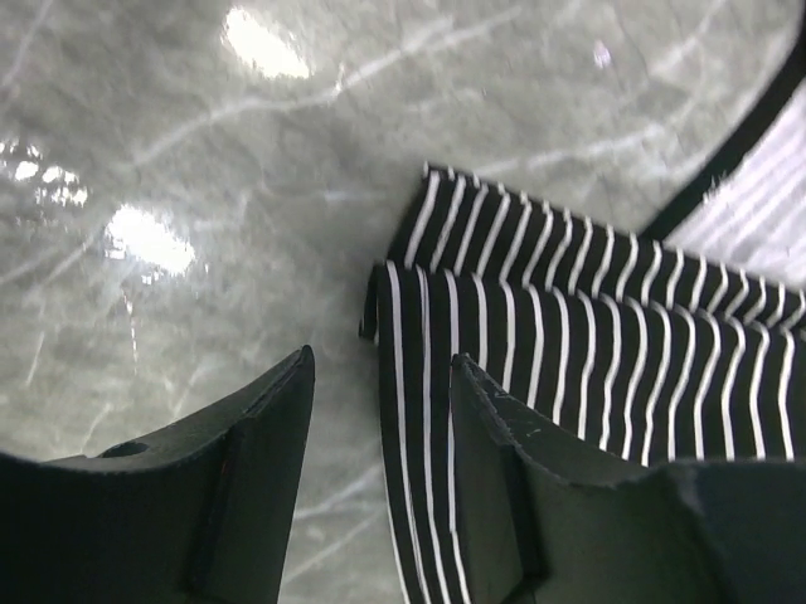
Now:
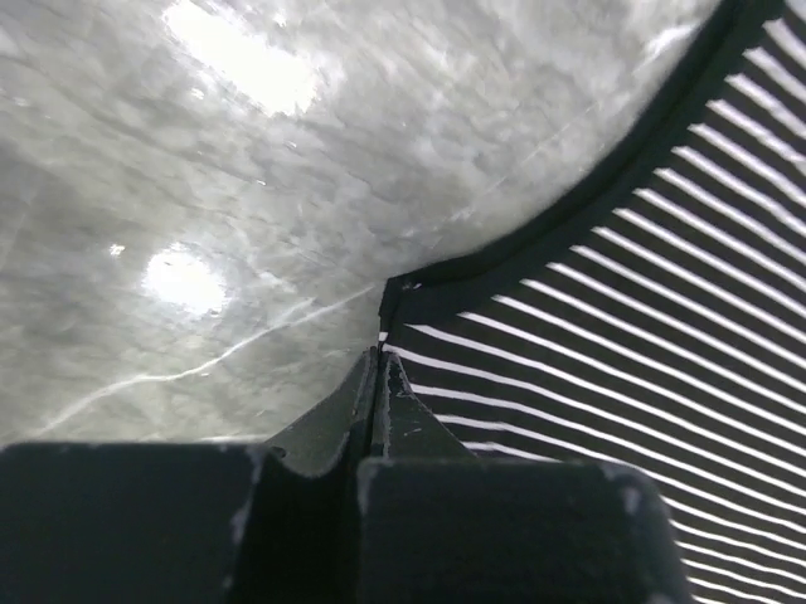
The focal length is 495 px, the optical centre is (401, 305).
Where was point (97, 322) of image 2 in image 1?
[205, 20]
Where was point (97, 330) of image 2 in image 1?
[204, 30]
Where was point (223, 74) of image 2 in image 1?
out of view
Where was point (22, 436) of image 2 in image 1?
[104, 171]
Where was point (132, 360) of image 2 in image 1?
[243, 78]
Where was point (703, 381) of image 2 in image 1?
out of view
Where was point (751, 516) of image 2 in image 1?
out of view
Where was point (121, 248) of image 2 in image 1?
out of view
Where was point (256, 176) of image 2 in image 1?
out of view
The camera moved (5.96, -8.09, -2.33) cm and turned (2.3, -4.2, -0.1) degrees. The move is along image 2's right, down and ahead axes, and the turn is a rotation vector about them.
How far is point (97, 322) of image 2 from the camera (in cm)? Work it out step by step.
In image 1: (205, 20)
Lens distortion: small
Without the rotation = (205, 20) rotated by (-2.3, 4.2, 0.1) degrees = (250, 52)
Disparity in y = 52 - 322 = -270 px
Pixels from centre = 52 - 305 = -253 px
Depth = (focal length * move down - pixels from centre * move ahead) / disparity = (495 * (-8.09) - (-253) * (-2.33)) / (-270) = (-4004.55 - 589.49) / (-270) = -4594.04 / (-270) = 17.0 cm
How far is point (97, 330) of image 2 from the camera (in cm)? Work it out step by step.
In image 1: (204, 30)
Lens distortion: small
Without the rotation = (204, 30) rotated by (-2.3, 4.2, 0.1) degrees = (249, 62)
Disparity in y = 62 - 330 = -268 px
Pixels from centre = 62 - 305 = -243 px
Depth = (focal length * move down - pixels from centre * move ahead) / disparity = (495 * (-8.09) - (-243) * (-2.33)) / (-268) = (-4004.55 - 566.19) / (-268) = -4570.74 / (-268) = 17.1 cm
